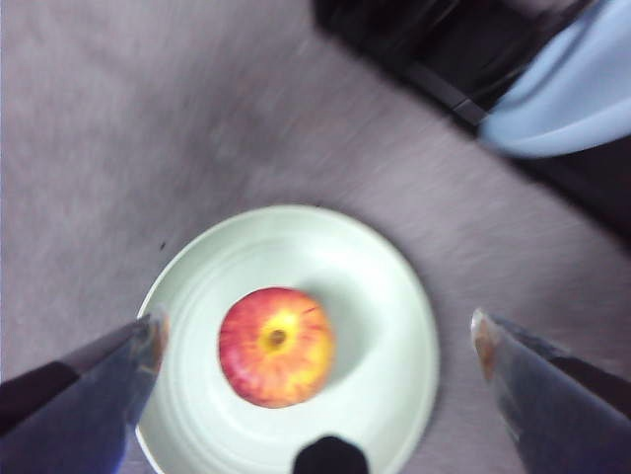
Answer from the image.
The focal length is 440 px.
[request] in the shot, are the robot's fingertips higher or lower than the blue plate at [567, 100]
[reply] The robot's fingertips are lower in the shot.
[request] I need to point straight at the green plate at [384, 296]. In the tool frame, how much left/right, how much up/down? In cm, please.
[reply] It's 4.3 centimeters to the right and 7.9 centimeters down in the gripper's frame.
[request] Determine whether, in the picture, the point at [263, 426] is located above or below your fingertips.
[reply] The point at [263, 426] appears below the fingertips in the picture.
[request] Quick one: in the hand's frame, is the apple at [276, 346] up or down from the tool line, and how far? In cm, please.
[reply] In the gripper's frame, the vertical correction needed to align with the apple at [276, 346] is 7.2 centimeters down.
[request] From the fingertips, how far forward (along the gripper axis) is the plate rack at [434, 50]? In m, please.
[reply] 0.264 meters along the approach axis.
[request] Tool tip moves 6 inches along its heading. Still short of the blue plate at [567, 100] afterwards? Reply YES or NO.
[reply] NO
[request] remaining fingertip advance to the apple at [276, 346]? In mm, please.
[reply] Approximately 90 millimeters.
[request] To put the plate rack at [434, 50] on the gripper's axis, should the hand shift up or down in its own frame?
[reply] To aim directly at the plate rack at [434, 50], the end effector must shift, in its own frame, up.
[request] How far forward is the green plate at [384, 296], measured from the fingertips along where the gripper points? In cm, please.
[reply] 15.7 centimeters along the approach axis.
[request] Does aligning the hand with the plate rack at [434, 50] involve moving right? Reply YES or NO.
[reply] YES
